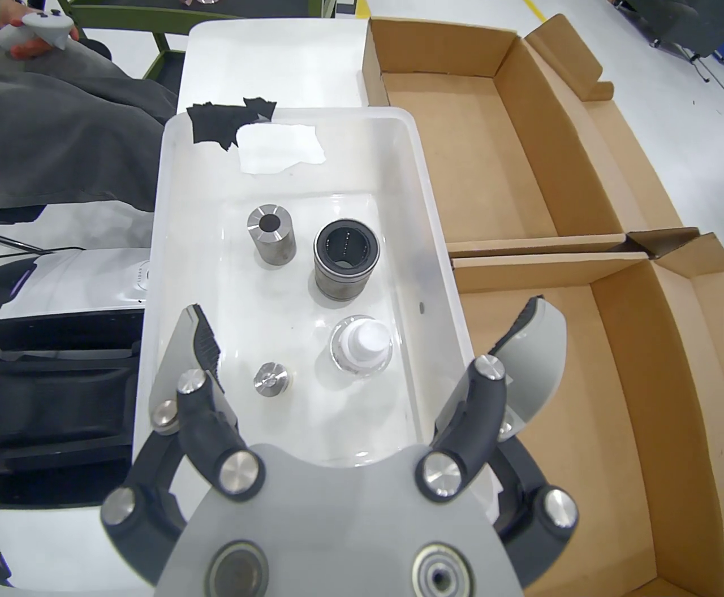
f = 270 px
Question: point (620,86) vs point (305,213), which is further away
Answer in a sentence.
Answer: Point (620,86), it's more distant.

Question: distance from camera to point (304,370)? [millimeters] Answer in a sentence.
Answer: I'd say 246 millimeters.

Question: Which is closer to where the photo was taken from, point (383,136) or point (538,4)? Answer in a sentence.
Answer: It's point (383,136).

